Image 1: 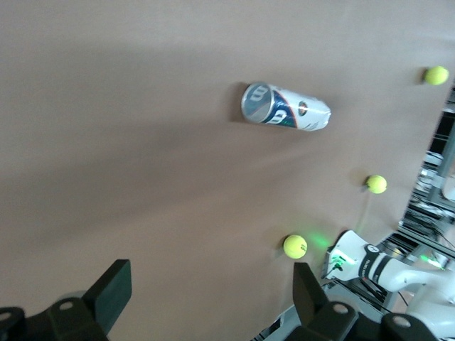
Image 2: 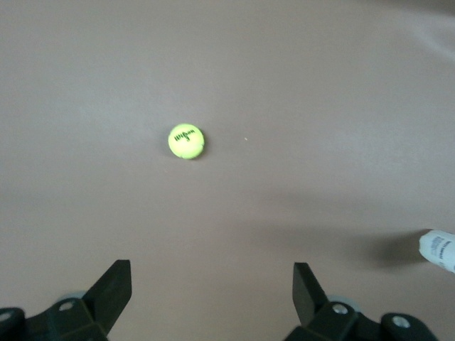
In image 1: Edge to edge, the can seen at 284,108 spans 6.8 cm.
